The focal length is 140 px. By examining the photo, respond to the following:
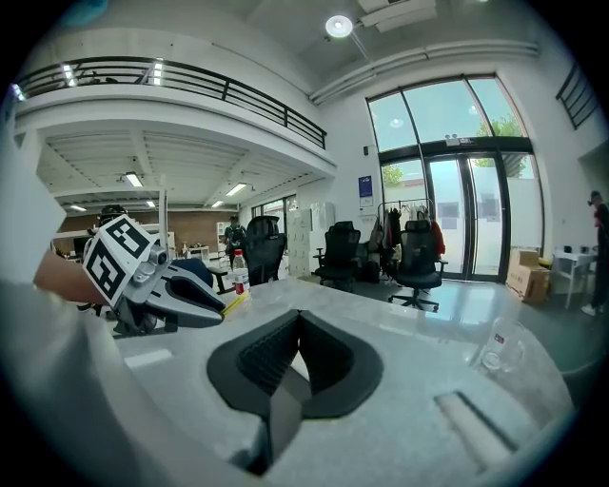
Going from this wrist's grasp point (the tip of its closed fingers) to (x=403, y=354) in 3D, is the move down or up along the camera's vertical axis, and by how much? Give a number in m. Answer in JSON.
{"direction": "down", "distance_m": 0.216}

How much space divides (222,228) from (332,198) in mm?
3997

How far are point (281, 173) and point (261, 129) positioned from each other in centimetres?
178.5

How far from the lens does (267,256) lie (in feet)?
3.844

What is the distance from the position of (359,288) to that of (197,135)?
339.8 centimetres

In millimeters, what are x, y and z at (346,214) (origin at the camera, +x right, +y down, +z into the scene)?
(980, -600, 3151)

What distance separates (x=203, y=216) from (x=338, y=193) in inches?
182.79

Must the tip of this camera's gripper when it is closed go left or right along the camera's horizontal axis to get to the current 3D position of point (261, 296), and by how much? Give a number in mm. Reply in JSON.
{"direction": "left", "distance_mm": 189}

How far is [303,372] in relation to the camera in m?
0.187

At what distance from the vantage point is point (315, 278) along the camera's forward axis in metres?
3.079

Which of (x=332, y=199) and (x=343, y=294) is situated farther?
(x=332, y=199)

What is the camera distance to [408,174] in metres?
2.419

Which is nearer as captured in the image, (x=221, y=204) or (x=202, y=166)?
(x=202, y=166)

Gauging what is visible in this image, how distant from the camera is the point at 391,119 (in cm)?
237.7

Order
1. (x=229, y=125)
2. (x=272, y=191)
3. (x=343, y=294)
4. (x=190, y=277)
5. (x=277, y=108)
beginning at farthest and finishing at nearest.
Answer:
(x=272, y=191), (x=277, y=108), (x=229, y=125), (x=343, y=294), (x=190, y=277)

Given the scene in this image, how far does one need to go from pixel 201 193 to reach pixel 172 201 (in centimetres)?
133.7

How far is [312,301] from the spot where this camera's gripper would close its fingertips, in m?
0.513

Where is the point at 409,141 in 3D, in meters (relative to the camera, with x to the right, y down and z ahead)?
(2.218, -2.088, 2.239)

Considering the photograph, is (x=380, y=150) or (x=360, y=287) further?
(x=380, y=150)

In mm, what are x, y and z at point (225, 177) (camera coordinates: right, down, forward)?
(-2064, -1674, 3332)

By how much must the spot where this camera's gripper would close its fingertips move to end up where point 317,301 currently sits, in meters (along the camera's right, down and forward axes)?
(0.064, 0.202, 0.464)

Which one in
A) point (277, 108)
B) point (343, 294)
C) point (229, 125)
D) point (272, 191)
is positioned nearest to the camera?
point (343, 294)

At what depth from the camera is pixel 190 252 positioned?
4.420m

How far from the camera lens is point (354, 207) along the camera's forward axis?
302.1 cm

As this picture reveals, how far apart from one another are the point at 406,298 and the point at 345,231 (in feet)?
4.166

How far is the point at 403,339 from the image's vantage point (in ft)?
0.972

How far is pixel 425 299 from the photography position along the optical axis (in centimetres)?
154.6
